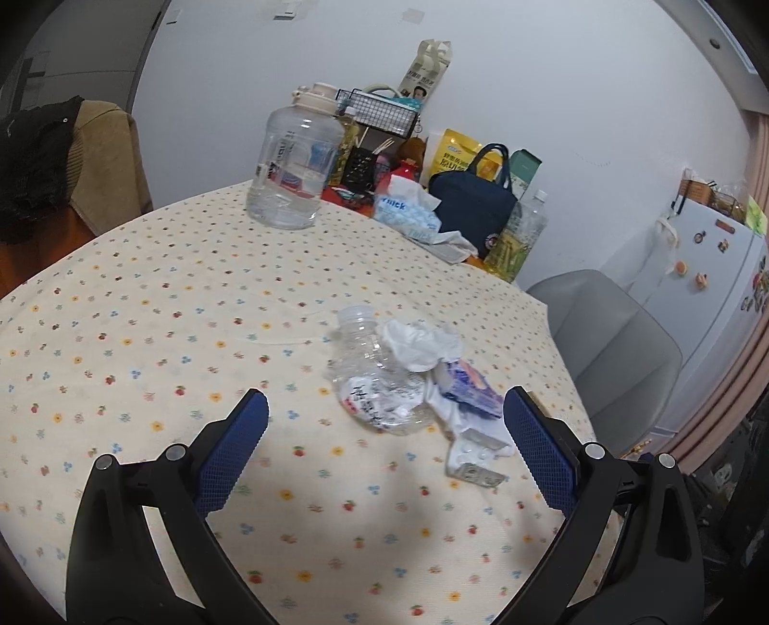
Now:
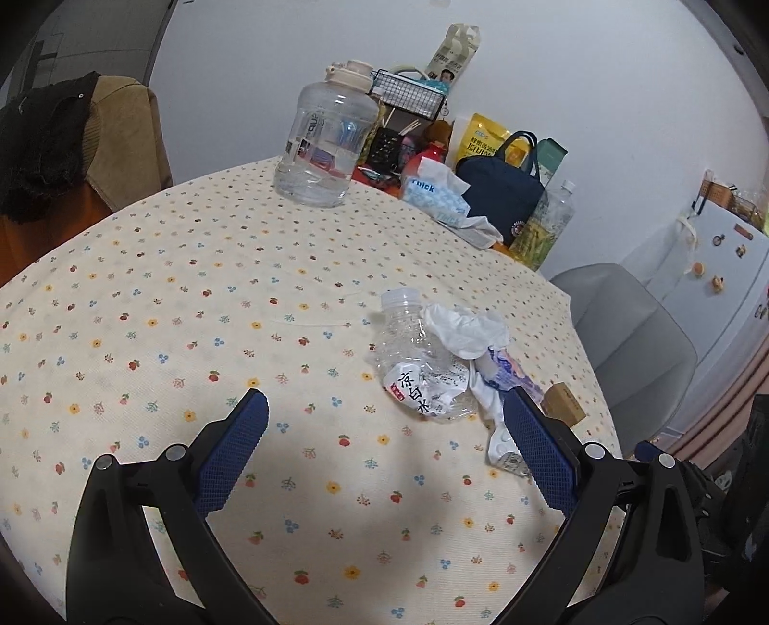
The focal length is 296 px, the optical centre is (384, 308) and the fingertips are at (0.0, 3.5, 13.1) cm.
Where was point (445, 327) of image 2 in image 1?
[401, 341]
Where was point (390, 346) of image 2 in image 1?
[345, 362]
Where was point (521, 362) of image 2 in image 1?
[488, 374]
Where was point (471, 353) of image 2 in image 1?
[421, 366]
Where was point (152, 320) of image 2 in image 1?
[127, 340]
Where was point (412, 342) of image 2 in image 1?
[366, 357]
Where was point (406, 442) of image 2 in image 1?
[361, 453]
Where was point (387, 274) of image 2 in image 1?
[351, 293]
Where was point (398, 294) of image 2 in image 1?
[352, 311]
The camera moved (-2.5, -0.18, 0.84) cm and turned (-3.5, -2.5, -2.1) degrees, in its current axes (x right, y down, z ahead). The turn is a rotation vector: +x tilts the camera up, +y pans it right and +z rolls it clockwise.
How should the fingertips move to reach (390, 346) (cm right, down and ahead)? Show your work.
In image 1: (345, 362)
Lens distortion: small
Without the rotation = (345, 362) rotated by (3.5, 2.5, 2.1) degrees = (357, 342)
Shift in x = 357 - 390 = -33 px
Pixels from centre = 357 - 384 = -27 px
Depth = (focal length × move right - pixels from centre × move ahead) / shift = (296 × (-2.5) - (-27) × 0.84) / (-33) = (-740 - (-22.68)) / (-33) = -717.32 / (-33) = 21.7 cm
Right of the camera = (x - centre x) × depth / focal length = (390 - 384) × 21.7 / 296 = 0.4 cm
Down from the camera = (y - centre y) × depth / focal length = (346 - 308) × 21.7 / 296 = 2.8 cm
Offset = (right, down, depth) - fingertips = (0.4, 2.8, 21.7) - (0.0, 3.5, 13.1) = (0.4, -0.7, 8.6) cm
Would closing now pinch that exact spot? no
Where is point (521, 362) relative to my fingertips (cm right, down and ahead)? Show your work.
In image 1: (488, 374)
Lens distortion: too large to triangulate
Estimated depth ≈ 30.2 cm
Right of the camera ≈ 15.4 cm
Down from the camera ≈ 6.1 cm
Offset = (right, down, depth) - fingertips = (15.4, 6.1, 30.2) - (0.0, 3.5, 13.1) = (15.4, 2.6, 17.1) cm
Would closing now pinch that exact spot? no
